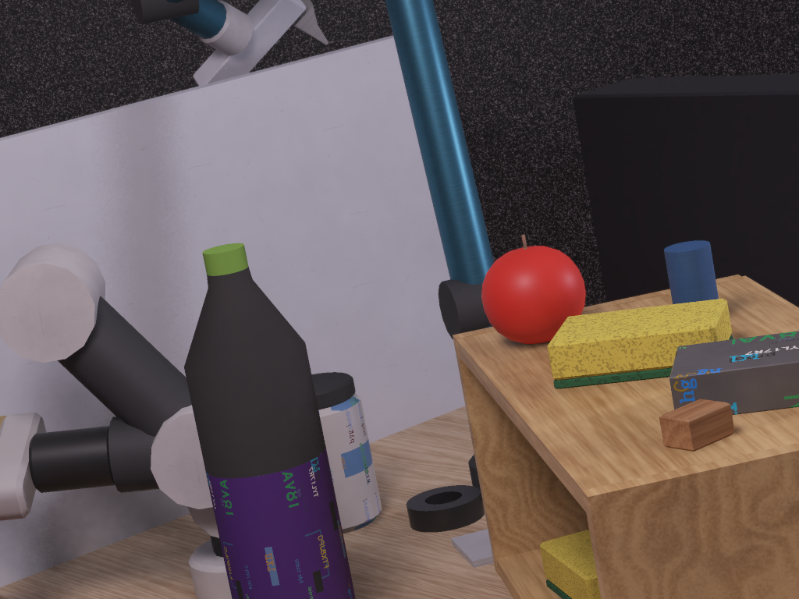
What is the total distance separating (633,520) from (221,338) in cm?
39.8

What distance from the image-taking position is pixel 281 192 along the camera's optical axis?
2.131 m

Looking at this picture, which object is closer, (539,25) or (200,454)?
(200,454)

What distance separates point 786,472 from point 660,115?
6.116ft

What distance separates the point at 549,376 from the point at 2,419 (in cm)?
52.0

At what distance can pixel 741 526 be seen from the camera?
4.316ft

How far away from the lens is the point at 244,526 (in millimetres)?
1613

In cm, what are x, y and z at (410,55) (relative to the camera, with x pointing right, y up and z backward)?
(0.9, 20.5, -192.0)

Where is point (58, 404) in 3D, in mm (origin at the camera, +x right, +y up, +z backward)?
(-298, -92, -2000)

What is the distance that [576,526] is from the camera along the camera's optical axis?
5.825 feet

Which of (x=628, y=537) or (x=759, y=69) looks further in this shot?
(x=759, y=69)

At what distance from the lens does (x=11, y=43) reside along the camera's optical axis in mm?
4259

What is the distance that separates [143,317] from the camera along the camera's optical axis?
2047mm

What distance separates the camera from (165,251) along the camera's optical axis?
2.058 metres

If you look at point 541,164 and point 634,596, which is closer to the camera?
point 634,596

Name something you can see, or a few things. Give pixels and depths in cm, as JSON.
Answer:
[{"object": "bottle", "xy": [263, 442], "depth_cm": 159.5}, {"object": "sponge", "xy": [632, 342], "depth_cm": 151.7}]

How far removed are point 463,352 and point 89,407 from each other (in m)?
0.450

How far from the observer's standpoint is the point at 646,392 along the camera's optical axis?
1.491 metres
